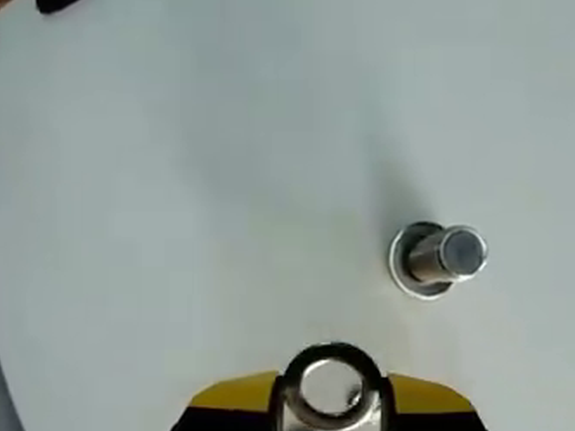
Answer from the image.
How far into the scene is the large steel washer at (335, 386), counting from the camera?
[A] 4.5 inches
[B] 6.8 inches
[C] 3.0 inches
[B]
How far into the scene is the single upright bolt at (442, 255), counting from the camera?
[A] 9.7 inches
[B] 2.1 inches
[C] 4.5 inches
[C]
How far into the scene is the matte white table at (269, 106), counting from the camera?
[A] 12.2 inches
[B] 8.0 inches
[B]
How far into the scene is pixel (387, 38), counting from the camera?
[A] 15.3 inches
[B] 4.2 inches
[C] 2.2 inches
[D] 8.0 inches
[D]
